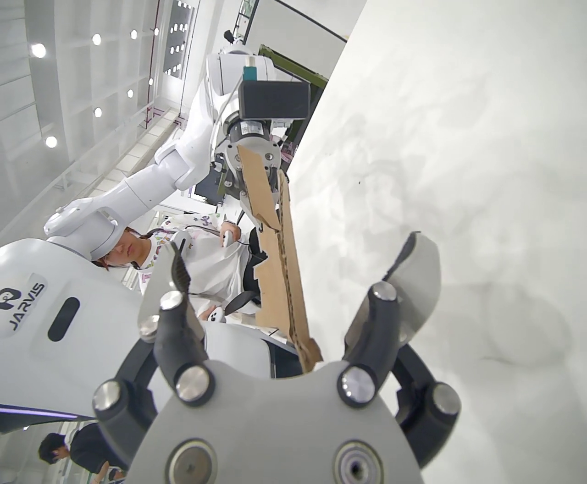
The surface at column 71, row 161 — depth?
Relative to the camera, the surface at column 71, row 161 sits at a depth of 165.8 in.
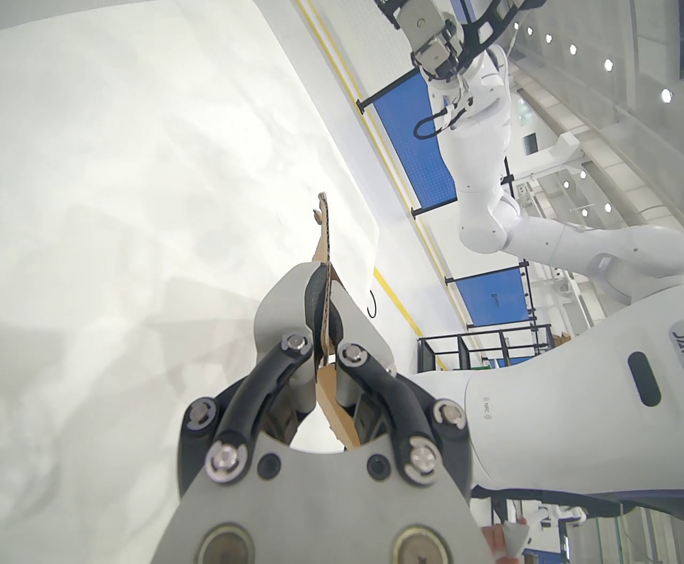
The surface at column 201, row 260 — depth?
Relative to the camera, the surface at column 201, row 260 sits at a depth of 10.8 in.
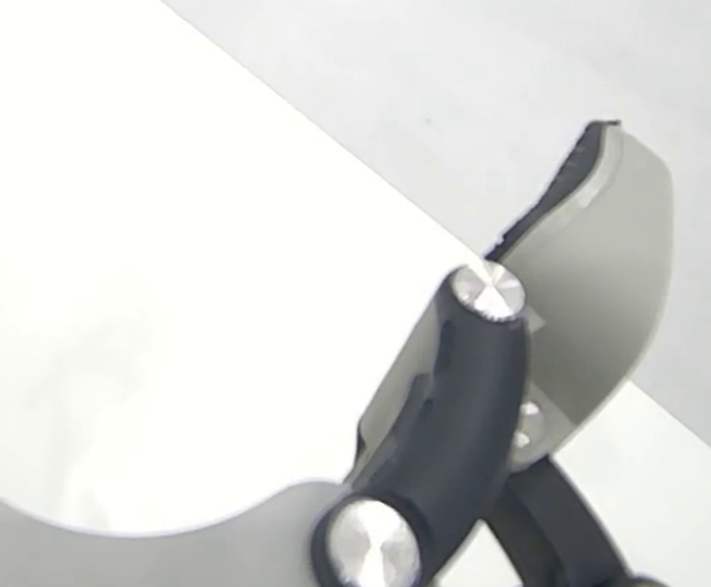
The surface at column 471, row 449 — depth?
Relative to the camera, the surface at column 471, row 449 sits at a depth of 3.1 in.
